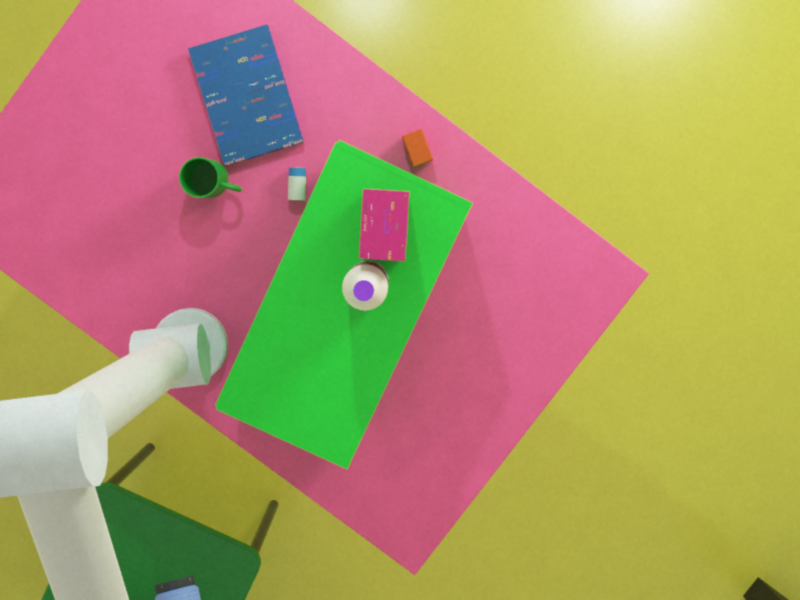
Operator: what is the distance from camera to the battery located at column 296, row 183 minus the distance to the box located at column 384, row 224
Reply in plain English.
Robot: From the viewpoint, the battery located at column 296, row 183 is farther than the box located at column 384, row 224 by approximately 0.44 metres.
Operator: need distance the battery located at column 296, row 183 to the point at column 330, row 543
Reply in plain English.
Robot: The actual distance between the battery located at column 296, row 183 and the point at column 330, row 543 is close to 1.34 metres.
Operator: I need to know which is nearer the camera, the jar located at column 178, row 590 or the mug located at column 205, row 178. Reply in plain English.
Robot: Looking at the jar located at column 178, row 590 and the mug located at column 205, row 178, the camera sits closer to the jar.
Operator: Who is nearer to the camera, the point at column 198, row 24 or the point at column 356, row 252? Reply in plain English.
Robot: Looking at the point at column 198, row 24 and the point at column 356, row 252, what sits nearer the lens is the point at column 356, row 252.
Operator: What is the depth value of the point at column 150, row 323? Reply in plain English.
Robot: The point at column 150, row 323 appears at a camera distance of 2.02 metres.
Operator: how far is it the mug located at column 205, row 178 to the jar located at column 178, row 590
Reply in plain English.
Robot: A straight line from the mug located at column 205, row 178 to the jar located at column 178, row 590 would be 0.76 metres long.
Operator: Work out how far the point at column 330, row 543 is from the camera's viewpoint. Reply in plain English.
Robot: Relative to the camera, the point at column 330, row 543 sits at a depth of 2.96 metres.
